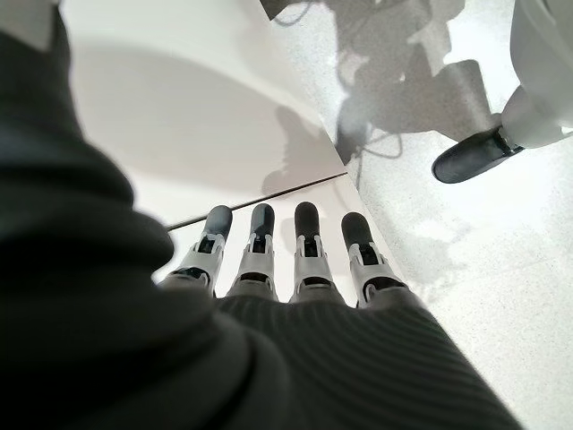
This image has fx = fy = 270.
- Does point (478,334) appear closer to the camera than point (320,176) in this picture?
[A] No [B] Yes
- [A]
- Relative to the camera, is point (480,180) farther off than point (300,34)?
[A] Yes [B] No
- [B]
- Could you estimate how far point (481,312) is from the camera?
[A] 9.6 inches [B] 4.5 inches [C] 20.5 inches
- [C]
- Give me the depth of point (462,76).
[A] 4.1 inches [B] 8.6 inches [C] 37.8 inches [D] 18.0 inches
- [D]
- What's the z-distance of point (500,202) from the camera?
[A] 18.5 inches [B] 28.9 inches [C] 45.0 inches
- [A]
